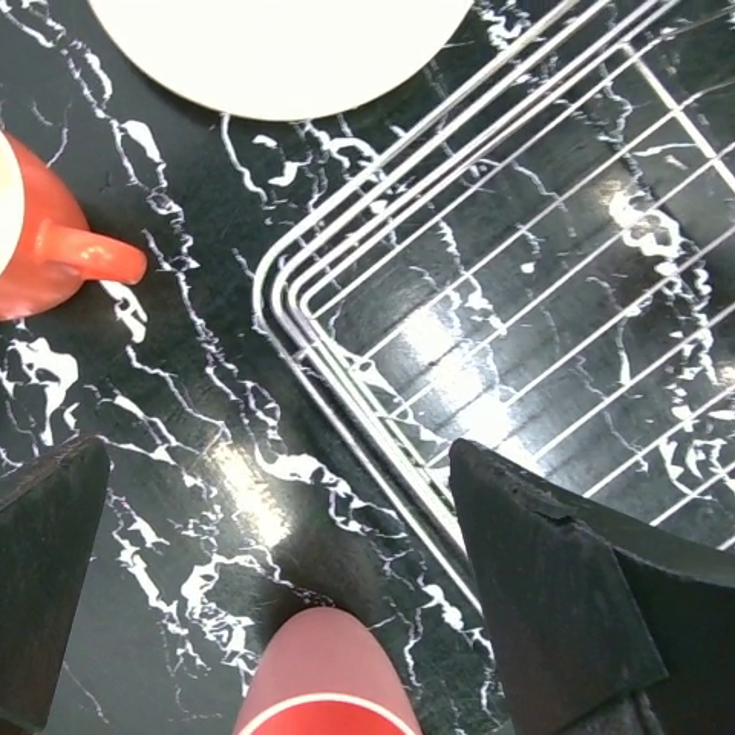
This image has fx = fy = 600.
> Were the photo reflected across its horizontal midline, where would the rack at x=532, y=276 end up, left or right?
right
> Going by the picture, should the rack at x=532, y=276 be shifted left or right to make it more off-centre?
right
